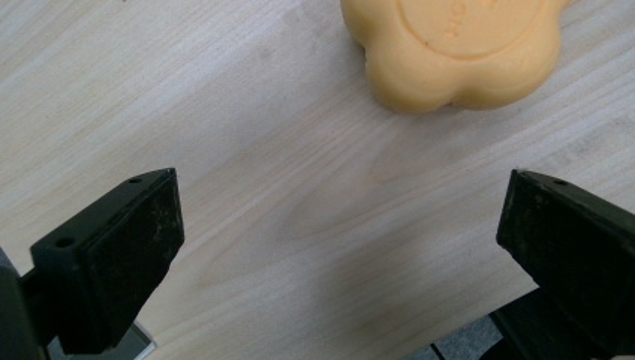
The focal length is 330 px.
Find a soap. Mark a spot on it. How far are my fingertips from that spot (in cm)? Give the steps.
Where the fingertips would meet: pixel (346, 186), depth ≈ 11.2 cm
Soap: pixel (462, 53), depth ≈ 8.4 cm
Ahead = object depth - fingertip depth = 8.4 - 11.2 = -2.8 cm
Right of the fingertips ≈ 2.8 cm
Down from the fingertips ≈ -3.5 cm
Distance = √(ahead² + right² + down²) = √((-2.8)² + 2.8² + (-3.5)²) = 5.3 cm
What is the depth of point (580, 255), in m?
0.067
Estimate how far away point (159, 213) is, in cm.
8.0
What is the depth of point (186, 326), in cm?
14.2
